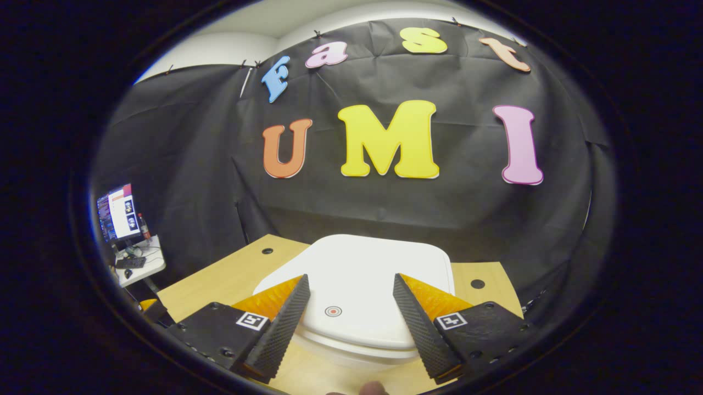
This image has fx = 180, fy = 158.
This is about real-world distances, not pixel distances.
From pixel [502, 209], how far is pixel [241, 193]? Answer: 128.9 centimeters.
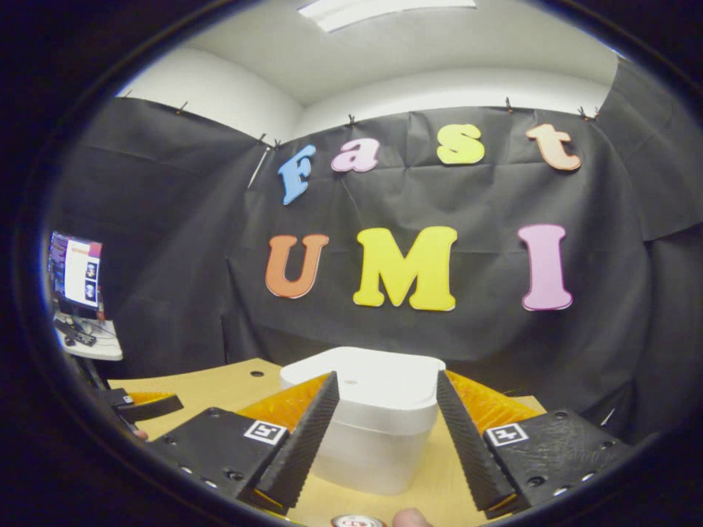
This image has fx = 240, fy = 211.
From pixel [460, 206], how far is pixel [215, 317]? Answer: 126.9 centimeters.
